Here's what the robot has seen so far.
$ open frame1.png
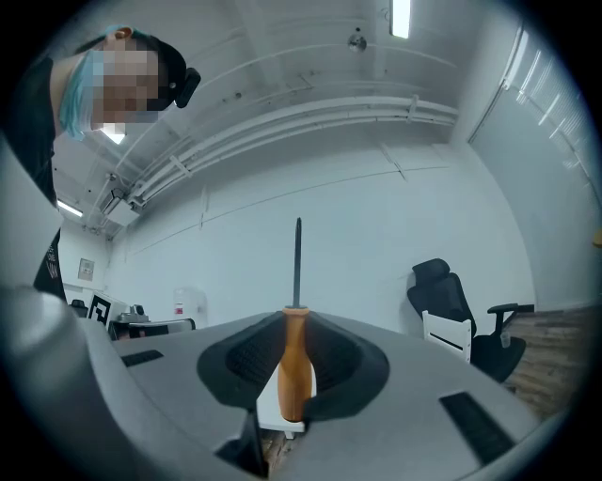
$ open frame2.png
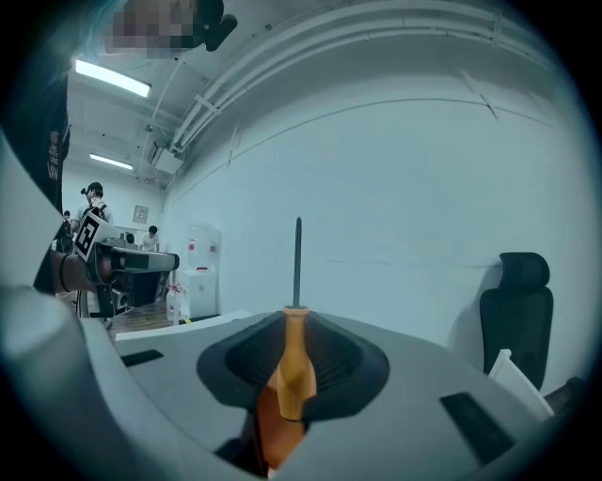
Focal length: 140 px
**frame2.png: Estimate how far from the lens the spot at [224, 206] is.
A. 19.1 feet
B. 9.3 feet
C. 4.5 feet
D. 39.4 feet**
C

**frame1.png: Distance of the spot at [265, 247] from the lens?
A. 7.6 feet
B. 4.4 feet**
B

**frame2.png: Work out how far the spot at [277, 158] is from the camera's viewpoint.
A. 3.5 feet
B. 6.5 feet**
A

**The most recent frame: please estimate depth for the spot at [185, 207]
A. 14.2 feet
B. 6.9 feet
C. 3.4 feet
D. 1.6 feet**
B

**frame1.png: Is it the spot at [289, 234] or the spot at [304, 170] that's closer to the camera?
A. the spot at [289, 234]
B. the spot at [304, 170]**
A

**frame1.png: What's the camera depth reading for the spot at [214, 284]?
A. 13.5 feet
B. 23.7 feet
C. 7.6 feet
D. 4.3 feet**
D

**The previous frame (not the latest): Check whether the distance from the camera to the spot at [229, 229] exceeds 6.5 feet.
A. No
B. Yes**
A

